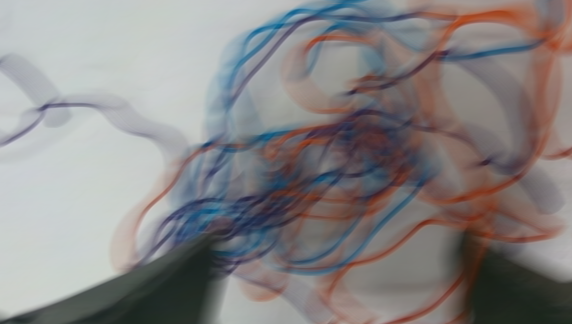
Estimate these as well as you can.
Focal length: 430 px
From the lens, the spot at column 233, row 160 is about 21.3cm away.
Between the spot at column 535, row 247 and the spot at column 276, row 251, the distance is 11.2cm.
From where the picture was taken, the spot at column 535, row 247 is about 15.6cm away.
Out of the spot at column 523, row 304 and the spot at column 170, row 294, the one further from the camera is the spot at column 170, row 294.
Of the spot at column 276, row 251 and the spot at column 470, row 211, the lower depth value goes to the spot at column 470, row 211.
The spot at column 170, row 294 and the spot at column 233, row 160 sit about 11.1cm from each other.
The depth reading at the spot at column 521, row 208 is 15.9cm.
